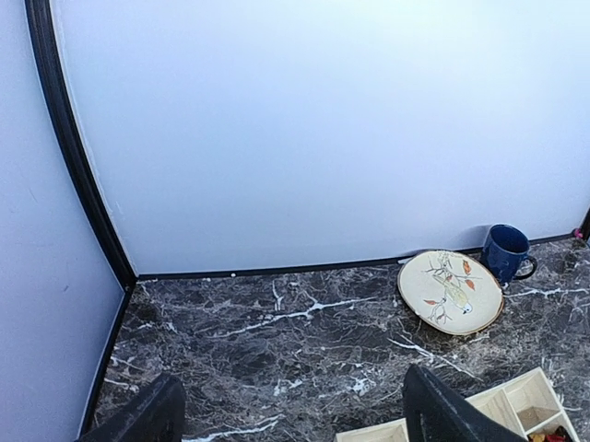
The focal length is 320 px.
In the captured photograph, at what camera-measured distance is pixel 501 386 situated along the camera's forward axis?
0.313 meters

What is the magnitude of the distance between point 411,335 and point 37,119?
68.6 centimetres

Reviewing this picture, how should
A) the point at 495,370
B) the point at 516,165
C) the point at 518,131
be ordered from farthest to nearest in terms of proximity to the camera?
the point at 516,165 > the point at 518,131 > the point at 495,370

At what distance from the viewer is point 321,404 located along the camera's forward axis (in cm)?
38.1

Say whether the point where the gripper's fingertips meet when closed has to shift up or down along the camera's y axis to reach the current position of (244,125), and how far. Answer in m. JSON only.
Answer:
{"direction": "up", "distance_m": 0.199}

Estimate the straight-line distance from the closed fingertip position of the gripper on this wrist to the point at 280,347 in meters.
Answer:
0.396

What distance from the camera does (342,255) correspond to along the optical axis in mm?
610

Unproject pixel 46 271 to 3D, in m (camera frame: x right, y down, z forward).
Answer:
(-0.367, 0.075, 0.382)

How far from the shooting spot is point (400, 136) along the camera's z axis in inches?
18.86

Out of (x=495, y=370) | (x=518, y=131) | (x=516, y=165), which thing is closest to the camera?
(x=495, y=370)

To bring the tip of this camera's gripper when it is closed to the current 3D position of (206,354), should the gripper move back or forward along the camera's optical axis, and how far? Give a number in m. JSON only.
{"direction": "forward", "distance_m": 0.364}

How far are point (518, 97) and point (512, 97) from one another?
17mm

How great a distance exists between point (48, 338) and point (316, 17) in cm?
60.6

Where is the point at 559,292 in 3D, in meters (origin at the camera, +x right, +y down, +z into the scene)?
(0.564, 0.146, 0.475)

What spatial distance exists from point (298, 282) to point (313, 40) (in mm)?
408

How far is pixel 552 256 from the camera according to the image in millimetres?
559

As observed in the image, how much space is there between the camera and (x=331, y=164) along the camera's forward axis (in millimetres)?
502

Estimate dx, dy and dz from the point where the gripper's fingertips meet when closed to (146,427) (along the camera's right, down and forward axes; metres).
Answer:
(-0.039, -0.001, -0.029)

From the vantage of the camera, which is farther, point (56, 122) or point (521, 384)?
point (56, 122)

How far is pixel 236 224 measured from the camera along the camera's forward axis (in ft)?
1.832

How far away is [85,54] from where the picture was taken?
371 mm

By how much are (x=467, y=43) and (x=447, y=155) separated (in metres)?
0.198

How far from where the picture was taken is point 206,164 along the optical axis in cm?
49.2

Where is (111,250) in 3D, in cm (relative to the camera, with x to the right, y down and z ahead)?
(-34.9, 5.7, 56.0)

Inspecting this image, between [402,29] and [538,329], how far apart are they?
55.4 centimetres

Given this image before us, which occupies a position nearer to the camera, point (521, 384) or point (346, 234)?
point (521, 384)

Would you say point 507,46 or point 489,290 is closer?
point 507,46
